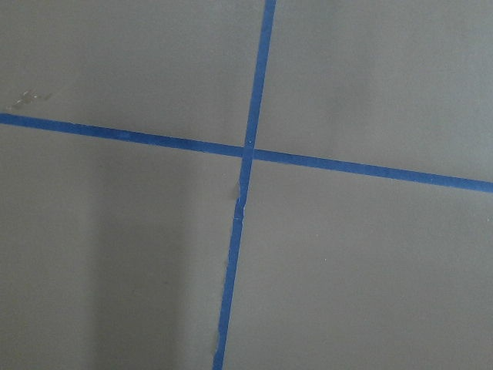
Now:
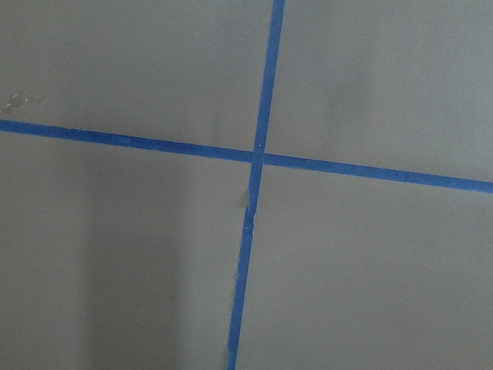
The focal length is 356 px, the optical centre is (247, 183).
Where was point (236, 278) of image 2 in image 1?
[227, 266]
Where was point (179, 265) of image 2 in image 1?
[173, 252]
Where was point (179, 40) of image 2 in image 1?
[176, 43]
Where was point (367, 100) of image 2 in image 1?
[350, 101]
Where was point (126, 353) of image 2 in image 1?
[122, 335]
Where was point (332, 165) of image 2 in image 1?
[317, 161]
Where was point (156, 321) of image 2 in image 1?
[151, 305]
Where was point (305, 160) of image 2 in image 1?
[292, 156]
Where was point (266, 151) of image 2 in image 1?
[255, 147]
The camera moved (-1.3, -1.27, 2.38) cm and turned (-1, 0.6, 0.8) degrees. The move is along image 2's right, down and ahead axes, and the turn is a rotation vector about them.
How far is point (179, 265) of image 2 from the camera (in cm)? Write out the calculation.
Same point in image 1: (173, 252)
Lens distortion: small
With the camera's turn undone = (173, 252) rotated by (1, -0.6, -0.8) degrees = (170, 247)
Shift in y = 247 − 265 = -18 px
Pixels from centre = 247 − 183 = 64 px
Depth = (focal length × move down − pixels from centre × move ahead) ÷ shift = (356 × (-1.27) − 64 × 2.38) ÷ (-18) = (-452.12 − 152.32) ÷ (-18) = -604.44 ÷ (-18) = 33.6 cm
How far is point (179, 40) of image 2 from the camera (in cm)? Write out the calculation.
Same point in image 1: (176, 43)
Lens distortion: small
With the camera's turn undone = (176, 43) rotated by (1, -0.6, -0.8) degrees = (170, 37)
Shift in x = 170 − 179 = -9 px, too small to triangulate
Depth ≈ 31.5 cm
